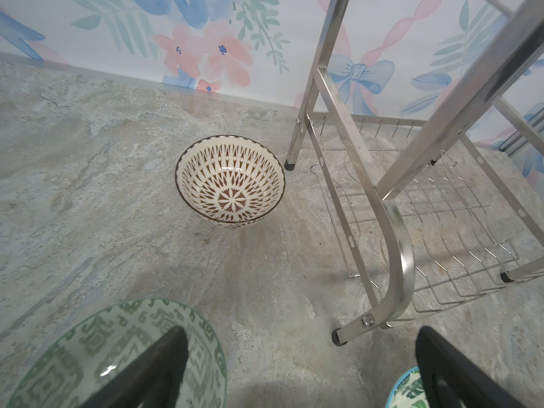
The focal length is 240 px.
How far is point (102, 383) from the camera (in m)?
0.181
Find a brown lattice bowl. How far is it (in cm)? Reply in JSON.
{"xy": [230, 182], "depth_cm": 30.5}
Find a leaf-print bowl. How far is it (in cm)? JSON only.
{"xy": [93, 352], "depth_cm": 17.6}
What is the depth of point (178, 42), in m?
0.369
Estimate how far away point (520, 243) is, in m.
0.439
